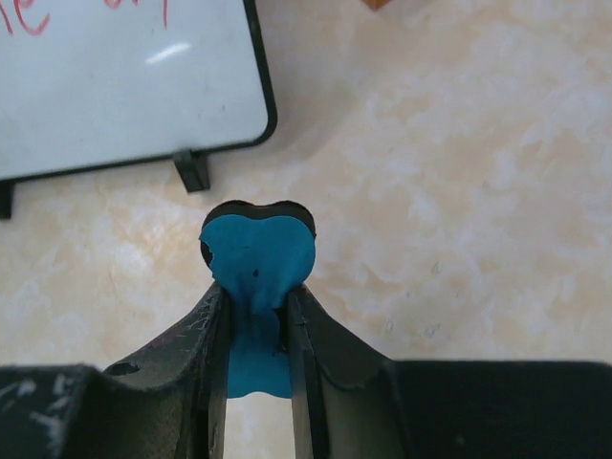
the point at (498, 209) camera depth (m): 0.267
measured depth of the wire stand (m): No wire stand in view
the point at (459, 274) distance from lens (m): 0.260
